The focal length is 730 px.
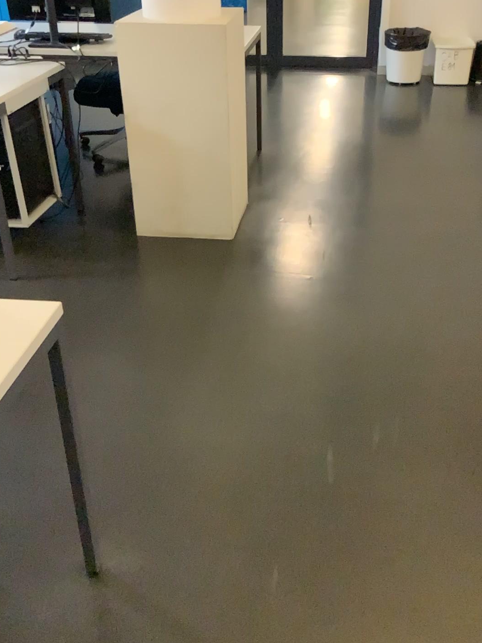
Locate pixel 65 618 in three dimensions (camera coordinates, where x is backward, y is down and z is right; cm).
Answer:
(-169, 66, -39)

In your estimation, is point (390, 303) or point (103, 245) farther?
point (103, 245)

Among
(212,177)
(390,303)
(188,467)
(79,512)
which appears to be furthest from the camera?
(212,177)

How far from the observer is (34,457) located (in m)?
2.15

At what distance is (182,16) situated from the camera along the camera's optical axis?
9.66 ft

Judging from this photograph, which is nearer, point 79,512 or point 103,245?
point 79,512

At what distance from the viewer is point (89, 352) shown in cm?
262

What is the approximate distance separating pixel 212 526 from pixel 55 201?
210cm

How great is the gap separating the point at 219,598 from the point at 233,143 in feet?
7.01

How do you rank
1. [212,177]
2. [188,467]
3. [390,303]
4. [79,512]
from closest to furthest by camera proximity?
[79,512]
[188,467]
[390,303]
[212,177]

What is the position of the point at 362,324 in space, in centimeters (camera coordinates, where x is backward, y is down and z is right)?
(-273, 1, 46)

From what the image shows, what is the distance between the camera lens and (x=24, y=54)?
3.62 metres

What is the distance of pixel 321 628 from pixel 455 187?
2842 millimetres

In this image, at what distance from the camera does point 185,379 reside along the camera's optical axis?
2464mm

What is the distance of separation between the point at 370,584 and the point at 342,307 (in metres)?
1.29

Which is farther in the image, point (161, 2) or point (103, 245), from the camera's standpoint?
point (103, 245)

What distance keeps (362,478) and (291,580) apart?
40 centimetres

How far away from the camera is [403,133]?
191 inches

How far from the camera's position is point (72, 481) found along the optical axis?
164cm

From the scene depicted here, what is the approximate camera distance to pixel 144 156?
10.6ft

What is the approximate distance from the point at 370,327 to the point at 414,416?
0.53 metres

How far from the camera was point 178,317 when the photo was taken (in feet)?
9.21

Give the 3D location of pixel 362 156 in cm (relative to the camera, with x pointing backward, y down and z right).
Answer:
(-441, -101, 75)
